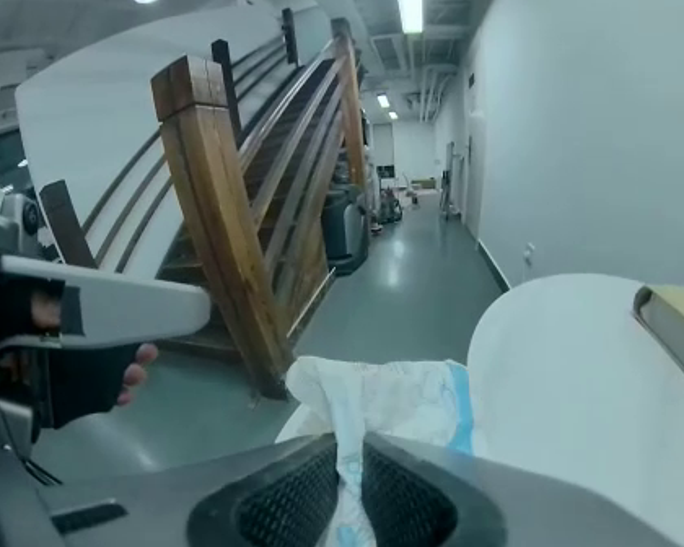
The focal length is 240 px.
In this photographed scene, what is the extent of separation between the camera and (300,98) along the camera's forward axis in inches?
54.84

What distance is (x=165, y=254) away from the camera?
6.114 feet

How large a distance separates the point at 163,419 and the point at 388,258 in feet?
7.059

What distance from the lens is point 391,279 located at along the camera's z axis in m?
1.973

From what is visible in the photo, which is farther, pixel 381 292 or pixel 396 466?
pixel 381 292

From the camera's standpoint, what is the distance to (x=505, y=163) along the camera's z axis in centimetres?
153.1

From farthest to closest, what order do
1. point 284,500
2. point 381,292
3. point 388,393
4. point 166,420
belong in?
point 381,292, point 166,420, point 388,393, point 284,500

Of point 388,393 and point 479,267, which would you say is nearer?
point 388,393

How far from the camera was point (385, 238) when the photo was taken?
2.931 metres

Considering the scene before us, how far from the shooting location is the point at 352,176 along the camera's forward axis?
2477 millimetres

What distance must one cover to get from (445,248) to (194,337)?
234.5 cm

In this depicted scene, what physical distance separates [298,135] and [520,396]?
139.8cm

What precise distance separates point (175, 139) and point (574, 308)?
3.053 ft

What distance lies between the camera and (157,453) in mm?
799

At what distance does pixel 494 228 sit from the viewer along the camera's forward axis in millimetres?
1850

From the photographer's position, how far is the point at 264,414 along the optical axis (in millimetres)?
964

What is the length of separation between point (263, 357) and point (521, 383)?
91.1 centimetres

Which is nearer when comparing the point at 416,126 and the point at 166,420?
the point at 166,420

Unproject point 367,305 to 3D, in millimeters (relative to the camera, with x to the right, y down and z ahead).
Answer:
(172, 214, 1659)

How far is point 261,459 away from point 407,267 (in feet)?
7.036

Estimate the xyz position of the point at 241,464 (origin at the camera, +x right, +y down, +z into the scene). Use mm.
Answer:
(-35, 62, 64)

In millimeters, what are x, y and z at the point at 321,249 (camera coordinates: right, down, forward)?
(-150, -175, 1818)

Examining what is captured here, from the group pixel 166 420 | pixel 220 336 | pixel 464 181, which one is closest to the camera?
pixel 166 420
